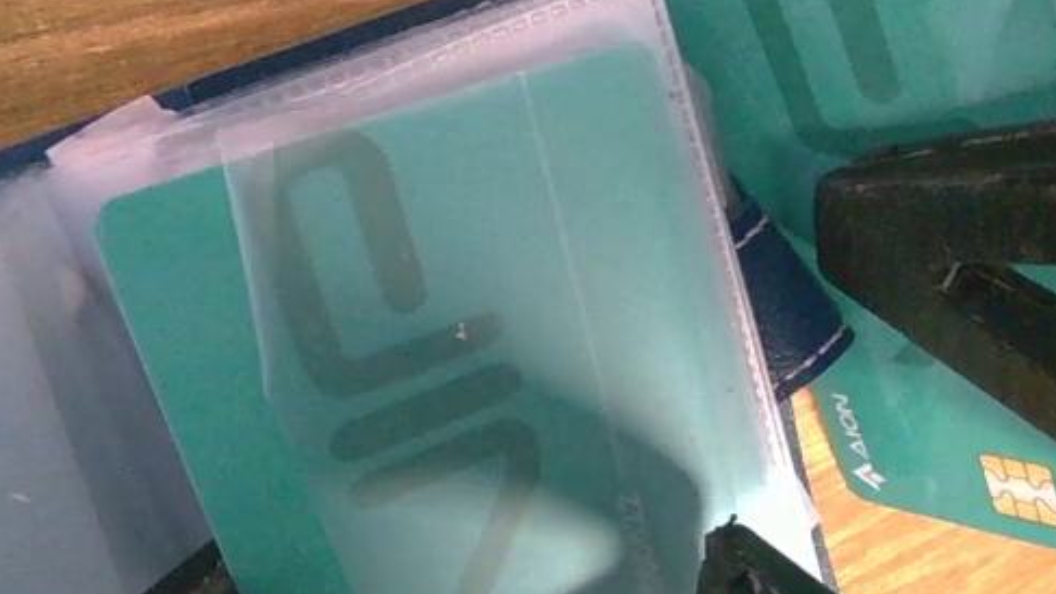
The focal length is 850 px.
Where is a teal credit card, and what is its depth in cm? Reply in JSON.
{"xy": [445, 341], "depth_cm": 8.4}
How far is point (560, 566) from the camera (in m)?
0.09
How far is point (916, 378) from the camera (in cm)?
10.6
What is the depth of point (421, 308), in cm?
8.3
